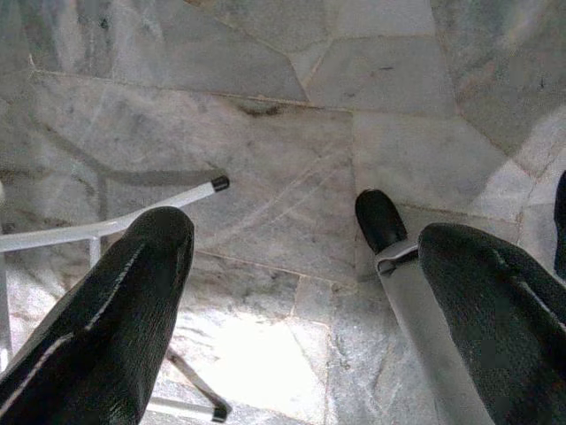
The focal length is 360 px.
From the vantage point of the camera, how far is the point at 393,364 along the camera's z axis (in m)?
0.668

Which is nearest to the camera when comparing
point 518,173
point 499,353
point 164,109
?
point 499,353

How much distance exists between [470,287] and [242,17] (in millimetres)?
693

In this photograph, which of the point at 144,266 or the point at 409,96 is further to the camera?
the point at 409,96

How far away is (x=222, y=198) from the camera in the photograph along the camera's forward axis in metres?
0.700

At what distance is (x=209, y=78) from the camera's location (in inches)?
26.67

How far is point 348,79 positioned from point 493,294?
0.615 m

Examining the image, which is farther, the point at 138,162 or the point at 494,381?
the point at 138,162

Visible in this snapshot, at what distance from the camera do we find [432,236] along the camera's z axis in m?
0.097

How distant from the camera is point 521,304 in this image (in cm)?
6.3

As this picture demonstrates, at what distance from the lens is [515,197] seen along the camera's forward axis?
60.5 centimetres

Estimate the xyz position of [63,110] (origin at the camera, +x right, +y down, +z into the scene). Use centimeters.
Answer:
(-46.9, -21.5, 75.4)

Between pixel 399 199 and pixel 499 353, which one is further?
pixel 399 199

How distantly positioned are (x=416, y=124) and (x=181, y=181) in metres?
0.450

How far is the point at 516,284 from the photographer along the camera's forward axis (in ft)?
0.215

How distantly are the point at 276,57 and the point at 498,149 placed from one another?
414 millimetres

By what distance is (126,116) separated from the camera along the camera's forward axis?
28.45 inches

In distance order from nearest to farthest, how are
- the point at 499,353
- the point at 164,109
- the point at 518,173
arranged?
1. the point at 499,353
2. the point at 518,173
3. the point at 164,109

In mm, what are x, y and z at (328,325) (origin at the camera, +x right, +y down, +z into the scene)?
(81, 215, 685)

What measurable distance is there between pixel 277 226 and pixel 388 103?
29.6cm

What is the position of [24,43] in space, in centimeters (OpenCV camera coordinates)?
(-55.1, -35.5, 75.6)

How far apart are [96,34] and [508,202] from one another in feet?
2.744

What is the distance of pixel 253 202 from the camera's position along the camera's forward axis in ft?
2.258
